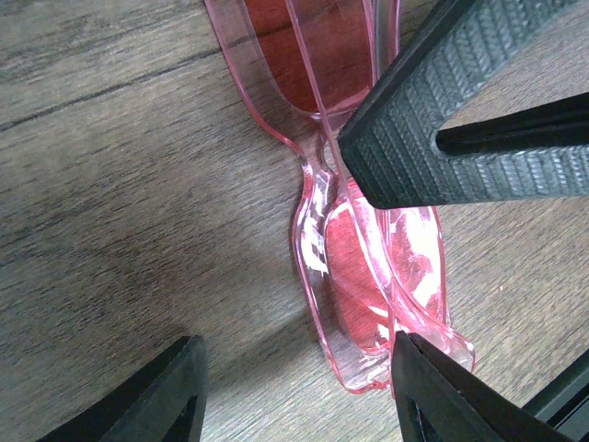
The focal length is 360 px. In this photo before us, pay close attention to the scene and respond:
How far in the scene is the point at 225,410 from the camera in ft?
0.341

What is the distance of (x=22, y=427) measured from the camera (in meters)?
0.084

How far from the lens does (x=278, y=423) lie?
0.112 m

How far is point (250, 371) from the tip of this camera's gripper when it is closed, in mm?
19

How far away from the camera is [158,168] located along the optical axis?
0.086m

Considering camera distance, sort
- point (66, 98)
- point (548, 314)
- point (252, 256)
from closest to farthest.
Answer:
point (66, 98) → point (252, 256) → point (548, 314)

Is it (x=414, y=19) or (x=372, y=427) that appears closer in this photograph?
(x=414, y=19)

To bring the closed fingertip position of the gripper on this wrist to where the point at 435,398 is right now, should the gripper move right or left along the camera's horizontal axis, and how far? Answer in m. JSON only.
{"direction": "right", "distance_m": 0.026}

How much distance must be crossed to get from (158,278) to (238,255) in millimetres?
21

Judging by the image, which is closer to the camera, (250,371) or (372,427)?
(250,371)

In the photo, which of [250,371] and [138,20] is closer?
[138,20]

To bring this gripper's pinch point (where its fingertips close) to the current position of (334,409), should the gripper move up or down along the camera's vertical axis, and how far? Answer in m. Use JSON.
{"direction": "down", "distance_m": 0.027}

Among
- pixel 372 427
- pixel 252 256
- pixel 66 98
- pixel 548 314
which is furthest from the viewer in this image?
pixel 548 314

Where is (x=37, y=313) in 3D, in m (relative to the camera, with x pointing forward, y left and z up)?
(0.081, 0.059, -0.020)

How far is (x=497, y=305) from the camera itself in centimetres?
14.1

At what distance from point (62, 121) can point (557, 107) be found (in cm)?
10.1

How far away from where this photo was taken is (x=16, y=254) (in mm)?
78

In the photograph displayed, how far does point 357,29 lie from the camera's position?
0.098 m

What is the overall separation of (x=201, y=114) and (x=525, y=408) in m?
0.183

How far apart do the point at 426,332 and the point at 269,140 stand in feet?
0.273

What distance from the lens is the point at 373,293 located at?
0.372 ft

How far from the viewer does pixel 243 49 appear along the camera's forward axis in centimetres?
8.8

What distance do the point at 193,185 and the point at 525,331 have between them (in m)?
0.148

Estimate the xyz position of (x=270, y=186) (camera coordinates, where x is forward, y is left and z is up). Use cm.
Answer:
(9.7, 0.8, 1.0)

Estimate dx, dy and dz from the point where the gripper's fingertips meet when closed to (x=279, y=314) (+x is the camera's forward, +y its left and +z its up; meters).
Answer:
(0.010, 0.006, 0.008)

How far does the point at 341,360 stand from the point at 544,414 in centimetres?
12.1

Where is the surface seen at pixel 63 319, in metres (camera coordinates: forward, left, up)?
(0.084, 0.055, -0.022)
